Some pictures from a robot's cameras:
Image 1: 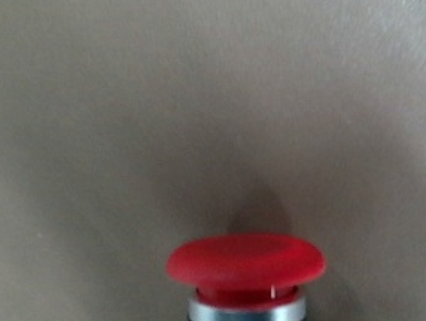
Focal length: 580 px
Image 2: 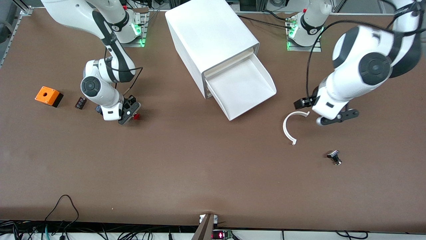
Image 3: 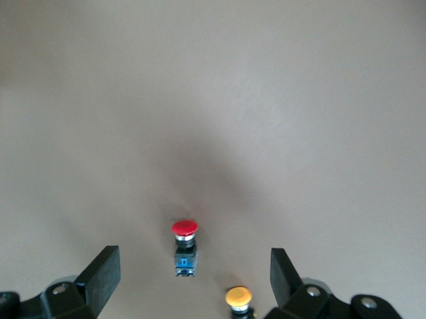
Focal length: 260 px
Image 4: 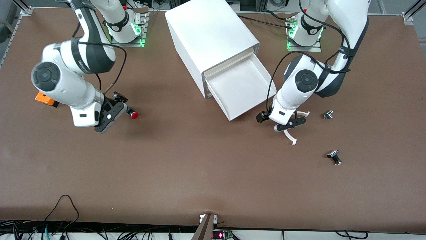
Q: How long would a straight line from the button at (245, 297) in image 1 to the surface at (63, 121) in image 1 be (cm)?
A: 7.0 cm
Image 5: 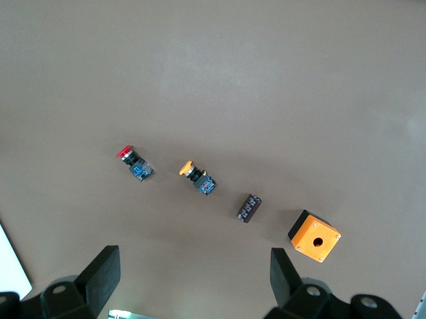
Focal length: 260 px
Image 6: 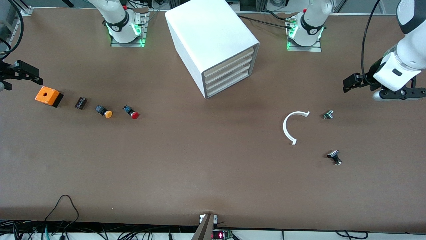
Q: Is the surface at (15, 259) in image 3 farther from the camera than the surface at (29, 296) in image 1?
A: yes
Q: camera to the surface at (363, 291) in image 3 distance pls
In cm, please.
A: 39.8 cm
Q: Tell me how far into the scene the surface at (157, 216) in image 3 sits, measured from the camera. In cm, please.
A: 40.8 cm
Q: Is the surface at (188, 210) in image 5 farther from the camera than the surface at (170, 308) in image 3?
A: yes
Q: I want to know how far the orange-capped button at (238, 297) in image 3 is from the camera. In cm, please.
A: 38.8 cm
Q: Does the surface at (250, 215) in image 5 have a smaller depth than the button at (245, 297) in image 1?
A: no
